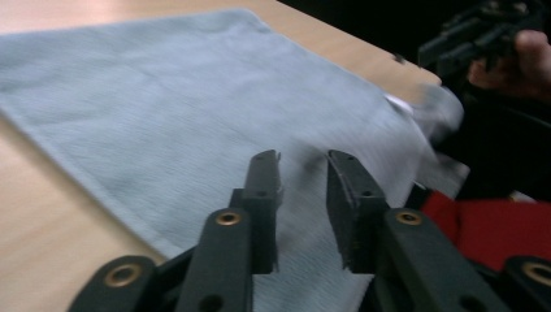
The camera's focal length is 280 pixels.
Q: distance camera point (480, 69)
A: The camera is 35.6 centimetres from point (480, 69).
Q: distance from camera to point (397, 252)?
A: Close to 6.2 centimetres.
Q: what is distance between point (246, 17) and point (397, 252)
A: 45.1 centimetres
